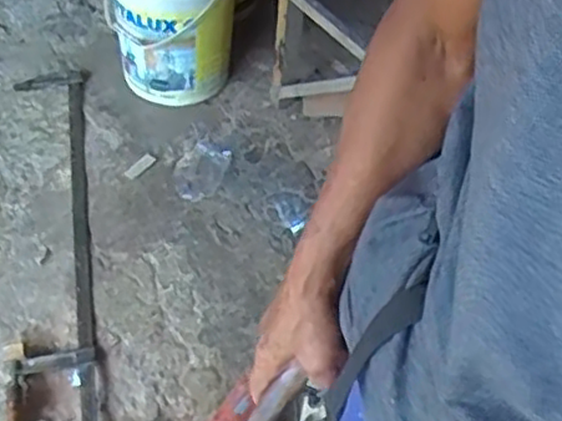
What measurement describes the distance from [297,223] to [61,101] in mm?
678

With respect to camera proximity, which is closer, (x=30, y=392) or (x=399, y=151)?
(x=399, y=151)

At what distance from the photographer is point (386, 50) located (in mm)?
503

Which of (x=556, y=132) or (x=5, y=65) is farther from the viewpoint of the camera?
(x=5, y=65)

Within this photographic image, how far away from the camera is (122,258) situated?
1.534 metres

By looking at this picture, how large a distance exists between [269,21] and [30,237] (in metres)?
0.873

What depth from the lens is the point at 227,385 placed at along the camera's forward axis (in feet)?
4.501

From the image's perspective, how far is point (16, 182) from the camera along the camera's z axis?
165.5cm

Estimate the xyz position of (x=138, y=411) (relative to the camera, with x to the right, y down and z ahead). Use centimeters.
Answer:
(-25.5, 36.0, 133.5)

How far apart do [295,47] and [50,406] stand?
0.935 m

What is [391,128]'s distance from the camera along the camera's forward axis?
0.523m

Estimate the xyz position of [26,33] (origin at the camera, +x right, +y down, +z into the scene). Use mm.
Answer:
(-674, -471, 1969)

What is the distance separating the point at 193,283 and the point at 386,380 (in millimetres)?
1098

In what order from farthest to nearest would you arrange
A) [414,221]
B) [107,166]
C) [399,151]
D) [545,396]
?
[107,166]
[399,151]
[414,221]
[545,396]

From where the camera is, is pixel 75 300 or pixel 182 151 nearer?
pixel 75 300

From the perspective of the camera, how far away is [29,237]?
1554 mm

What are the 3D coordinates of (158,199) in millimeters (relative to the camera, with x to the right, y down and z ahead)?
(-268, -23, 1639)

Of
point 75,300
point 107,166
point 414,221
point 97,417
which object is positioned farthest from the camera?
point 107,166

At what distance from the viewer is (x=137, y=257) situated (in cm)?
154.0

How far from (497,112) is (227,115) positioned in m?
1.555

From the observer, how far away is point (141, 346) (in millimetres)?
1410

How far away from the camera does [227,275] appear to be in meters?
1.512

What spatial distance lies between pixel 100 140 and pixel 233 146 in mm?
312
